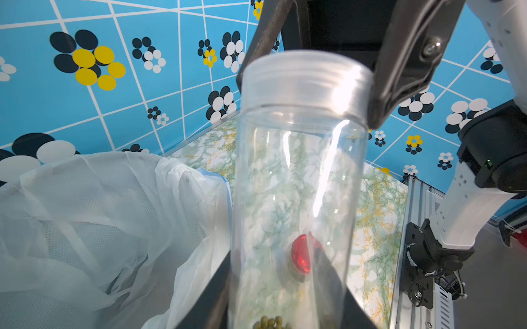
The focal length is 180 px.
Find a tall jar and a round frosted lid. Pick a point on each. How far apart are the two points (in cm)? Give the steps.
Tall jar: at (308, 190), depth ≈ 6.2 cm
Round frosted lid: at (304, 78), depth ≈ 5.9 cm
Gap in the image plane ≈ 3.4 cm
Depth gap = 6.2 - 5.9 = 0.3 cm
Distance = sqrt(gap in the image plane^2 + depth gap^2) = sqrt(3.4^2 + 0.3^2) = 3.4 cm
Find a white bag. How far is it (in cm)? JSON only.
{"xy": [107, 218], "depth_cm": 29.5}
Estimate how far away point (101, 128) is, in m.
0.45
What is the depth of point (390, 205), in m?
0.62
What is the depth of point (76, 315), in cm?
27.1
